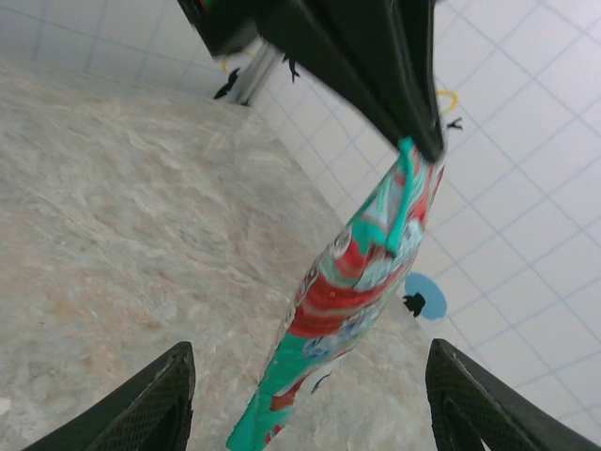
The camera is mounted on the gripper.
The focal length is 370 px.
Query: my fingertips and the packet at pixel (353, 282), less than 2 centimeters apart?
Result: no
